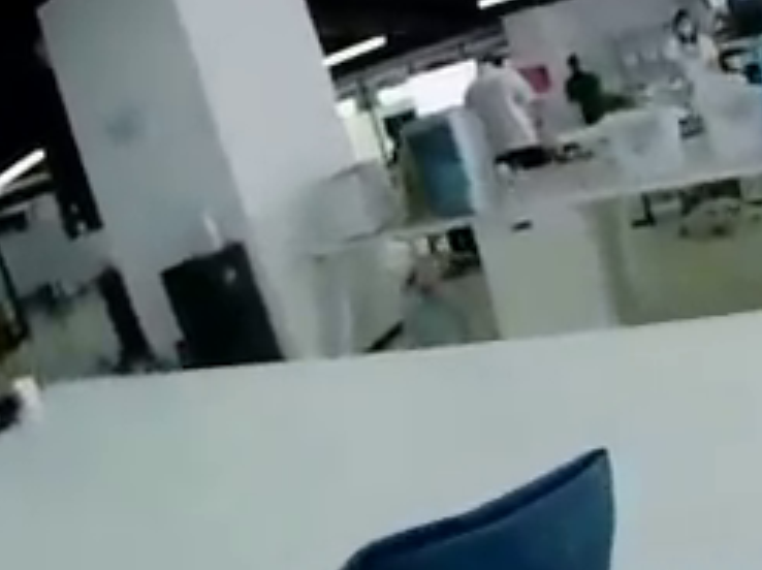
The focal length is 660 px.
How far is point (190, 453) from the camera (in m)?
1.00
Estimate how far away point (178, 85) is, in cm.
287.2
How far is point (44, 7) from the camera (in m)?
3.18
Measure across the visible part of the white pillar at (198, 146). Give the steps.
Real span ≈ 136.7 cm
Endpoints: (91, 178), (335, 107)
Span in the image = √((335 − 91)² + (178 − 107)²) = 254 px
